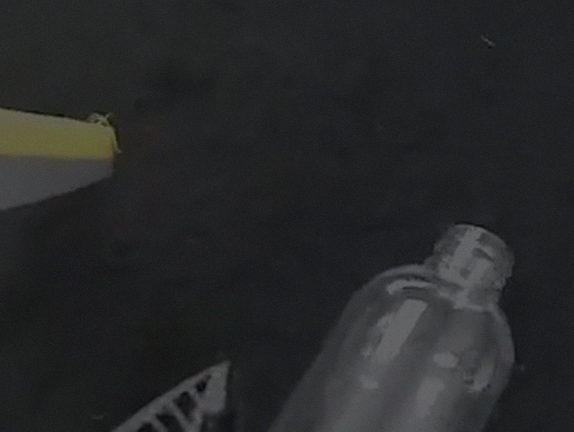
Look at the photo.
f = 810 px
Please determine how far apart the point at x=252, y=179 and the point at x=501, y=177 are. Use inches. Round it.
3 inches
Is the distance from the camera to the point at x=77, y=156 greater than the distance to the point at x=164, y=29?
No
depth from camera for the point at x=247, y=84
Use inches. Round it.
10 inches
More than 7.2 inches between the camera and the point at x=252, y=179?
Yes
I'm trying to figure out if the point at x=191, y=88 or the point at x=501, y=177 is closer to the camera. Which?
The point at x=501, y=177
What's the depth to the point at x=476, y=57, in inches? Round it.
10 inches
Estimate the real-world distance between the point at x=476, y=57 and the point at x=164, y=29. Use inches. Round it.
4 inches
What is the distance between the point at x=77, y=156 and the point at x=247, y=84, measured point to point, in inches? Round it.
4 inches
